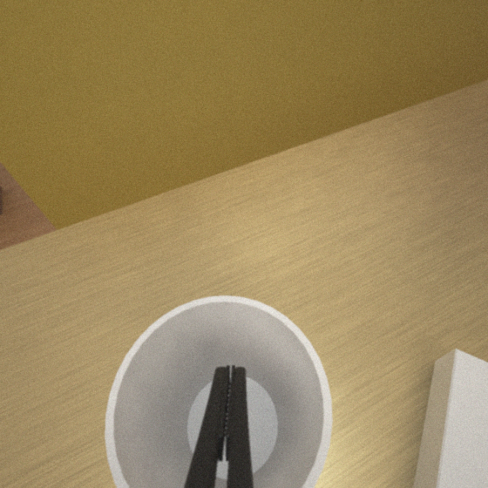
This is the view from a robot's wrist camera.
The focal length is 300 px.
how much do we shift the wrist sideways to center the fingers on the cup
About 0.031 m left.
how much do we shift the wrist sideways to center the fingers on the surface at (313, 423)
About 0.032 m right.
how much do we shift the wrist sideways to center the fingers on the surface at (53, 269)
About 0.156 m left.
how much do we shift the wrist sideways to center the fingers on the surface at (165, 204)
About 0.074 m left.
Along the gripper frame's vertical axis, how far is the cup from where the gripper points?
Go 0.040 m down.
